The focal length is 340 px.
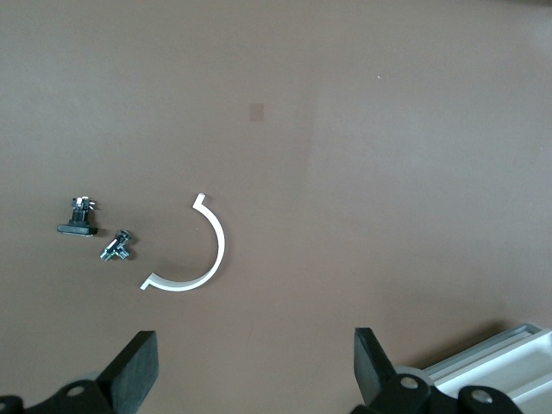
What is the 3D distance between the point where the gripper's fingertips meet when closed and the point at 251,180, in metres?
0.427

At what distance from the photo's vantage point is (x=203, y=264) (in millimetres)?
590

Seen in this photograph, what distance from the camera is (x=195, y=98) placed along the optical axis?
0.551 m

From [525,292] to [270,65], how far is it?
0.626 metres

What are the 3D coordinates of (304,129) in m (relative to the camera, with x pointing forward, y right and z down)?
(0.566, 0.044, -0.137)

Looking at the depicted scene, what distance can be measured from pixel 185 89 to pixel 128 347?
0.496 meters

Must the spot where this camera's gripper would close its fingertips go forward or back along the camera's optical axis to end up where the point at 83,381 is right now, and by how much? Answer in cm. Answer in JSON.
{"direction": "back", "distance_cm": 5.6}

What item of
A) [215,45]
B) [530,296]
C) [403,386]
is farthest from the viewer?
[530,296]

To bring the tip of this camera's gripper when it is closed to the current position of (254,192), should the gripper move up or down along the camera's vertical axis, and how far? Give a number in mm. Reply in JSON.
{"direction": "up", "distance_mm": 93}

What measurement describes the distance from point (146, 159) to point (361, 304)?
45.9 centimetres

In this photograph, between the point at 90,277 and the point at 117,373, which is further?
the point at 90,277

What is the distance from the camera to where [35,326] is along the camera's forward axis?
59.1cm

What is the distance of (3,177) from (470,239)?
0.820 m

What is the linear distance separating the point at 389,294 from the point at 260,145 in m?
0.357

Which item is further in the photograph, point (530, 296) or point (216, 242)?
point (530, 296)

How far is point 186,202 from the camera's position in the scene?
0.574 meters

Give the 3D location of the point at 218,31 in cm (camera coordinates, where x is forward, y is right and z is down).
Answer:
(53.8, -9.7, -29.1)

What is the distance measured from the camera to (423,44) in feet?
1.822

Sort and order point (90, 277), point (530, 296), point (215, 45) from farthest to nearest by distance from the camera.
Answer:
point (530, 296)
point (90, 277)
point (215, 45)

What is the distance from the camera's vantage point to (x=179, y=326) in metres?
0.603

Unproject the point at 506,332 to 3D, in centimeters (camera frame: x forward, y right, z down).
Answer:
(62.4, 43.0, 22.9)

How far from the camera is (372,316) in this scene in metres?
0.618

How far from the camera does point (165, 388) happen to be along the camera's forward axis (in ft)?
2.027

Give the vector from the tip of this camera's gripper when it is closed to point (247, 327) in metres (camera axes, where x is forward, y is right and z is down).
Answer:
(0.445, -0.047, 0.151)

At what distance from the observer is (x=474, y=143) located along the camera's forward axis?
582 mm

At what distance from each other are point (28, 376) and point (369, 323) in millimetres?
629
